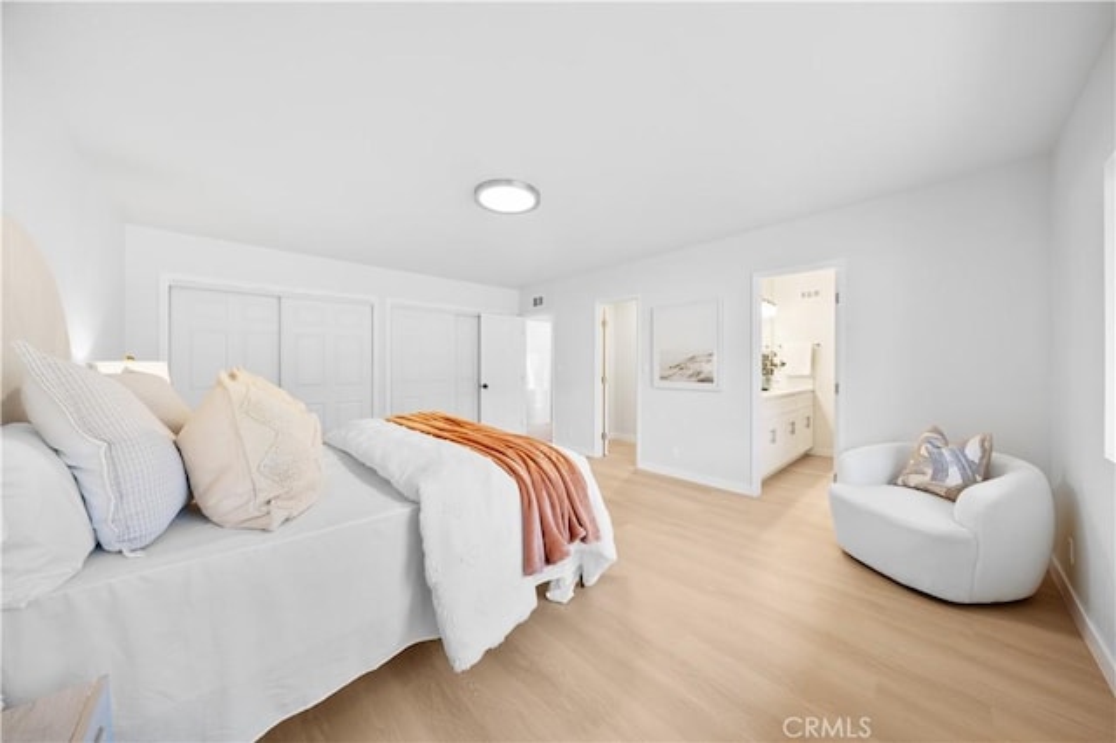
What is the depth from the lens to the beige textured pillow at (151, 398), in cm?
160.2
